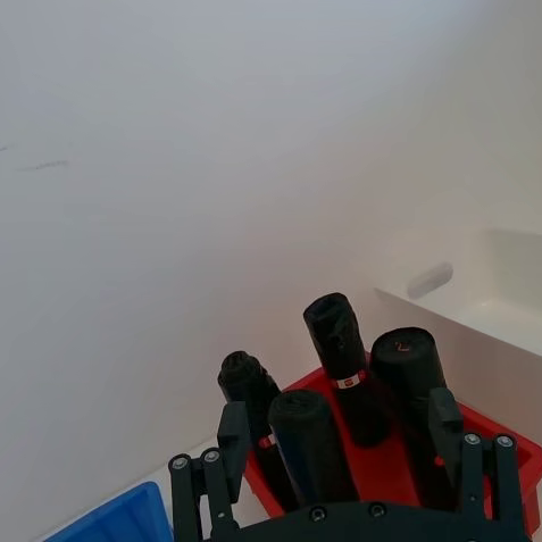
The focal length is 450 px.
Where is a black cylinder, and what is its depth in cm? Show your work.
Location: (301, 419)
Opposite edges: (283, 458), (340, 439)
Span in pixels = sqrt((340 - 283)^2 + (458 - 439)^2) = 60 px
Real span: about 3.8 cm
Depth = focal length * real span / span in pixels = 450 * 3.8 / 60 = 28.5 cm
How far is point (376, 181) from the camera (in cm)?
59.6
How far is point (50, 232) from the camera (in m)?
0.43
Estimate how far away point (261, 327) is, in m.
0.55
